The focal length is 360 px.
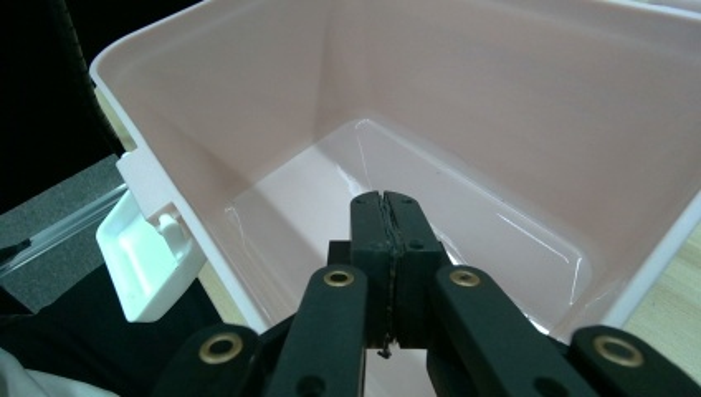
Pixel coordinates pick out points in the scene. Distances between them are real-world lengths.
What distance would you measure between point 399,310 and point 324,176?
0.193m

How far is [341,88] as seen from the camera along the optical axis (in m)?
0.272

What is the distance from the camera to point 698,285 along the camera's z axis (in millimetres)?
183

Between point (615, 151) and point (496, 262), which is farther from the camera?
point (496, 262)

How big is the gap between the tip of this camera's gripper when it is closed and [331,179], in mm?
154

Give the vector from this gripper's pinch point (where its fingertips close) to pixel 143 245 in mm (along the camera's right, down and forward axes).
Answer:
(-80, 10, 10)

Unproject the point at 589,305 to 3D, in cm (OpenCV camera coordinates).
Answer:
(11.6, 5.2, 17.3)

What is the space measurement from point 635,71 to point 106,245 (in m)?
0.197

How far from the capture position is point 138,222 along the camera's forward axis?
0.424 ft

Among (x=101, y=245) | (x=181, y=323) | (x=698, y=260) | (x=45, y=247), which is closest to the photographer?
(x=101, y=245)

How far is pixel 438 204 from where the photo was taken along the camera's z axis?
23.4cm

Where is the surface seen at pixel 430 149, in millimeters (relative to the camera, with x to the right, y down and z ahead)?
(58, -35, 258)

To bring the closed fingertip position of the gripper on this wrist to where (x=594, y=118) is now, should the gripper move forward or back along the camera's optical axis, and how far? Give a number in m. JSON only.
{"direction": "forward", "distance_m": 0.034}

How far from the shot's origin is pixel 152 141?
196mm

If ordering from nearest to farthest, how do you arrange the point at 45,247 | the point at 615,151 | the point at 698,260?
the point at 615,151 → the point at 698,260 → the point at 45,247

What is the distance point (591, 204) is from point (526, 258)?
0.045m

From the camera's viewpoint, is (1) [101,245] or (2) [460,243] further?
(2) [460,243]

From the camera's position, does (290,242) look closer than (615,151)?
No

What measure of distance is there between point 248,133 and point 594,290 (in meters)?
0.221

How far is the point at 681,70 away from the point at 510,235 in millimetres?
116

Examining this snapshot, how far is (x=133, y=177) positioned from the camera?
10.9cm

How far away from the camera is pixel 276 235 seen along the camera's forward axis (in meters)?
0.241

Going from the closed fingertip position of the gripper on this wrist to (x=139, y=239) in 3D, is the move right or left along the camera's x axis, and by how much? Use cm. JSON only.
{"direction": "left", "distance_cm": 8.2}

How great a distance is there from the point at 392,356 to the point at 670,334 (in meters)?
0.133

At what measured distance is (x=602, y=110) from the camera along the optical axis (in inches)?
5.58

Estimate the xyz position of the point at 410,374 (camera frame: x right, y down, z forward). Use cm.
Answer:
(3.0, 8.7, 17.6)

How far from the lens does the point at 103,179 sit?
1.281m
